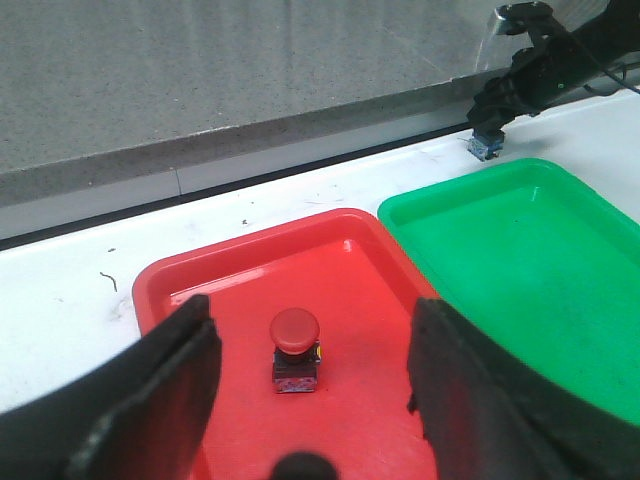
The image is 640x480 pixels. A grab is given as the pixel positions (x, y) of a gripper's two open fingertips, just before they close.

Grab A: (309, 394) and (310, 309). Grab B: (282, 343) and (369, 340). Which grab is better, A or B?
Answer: A

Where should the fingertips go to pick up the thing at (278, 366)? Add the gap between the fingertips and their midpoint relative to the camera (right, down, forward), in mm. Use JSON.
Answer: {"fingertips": [[259, 349], [332, 348]], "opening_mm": 59, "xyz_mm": [-20, 106, 396]}

